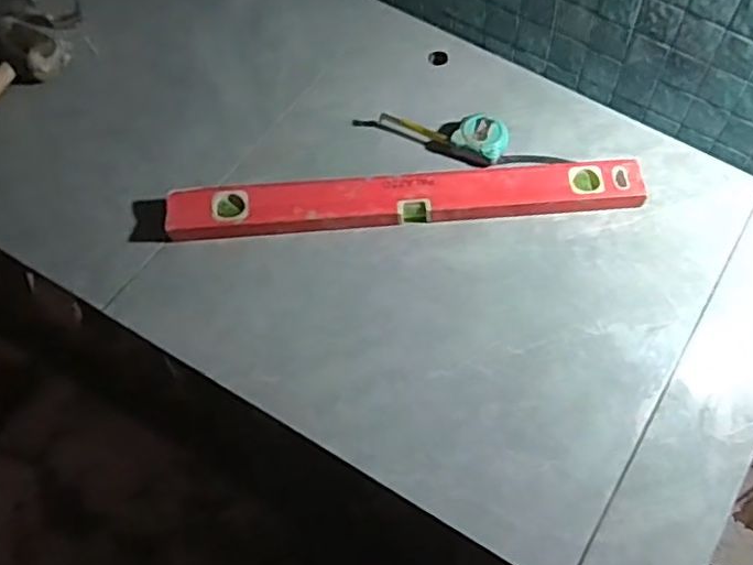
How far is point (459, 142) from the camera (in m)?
0.853
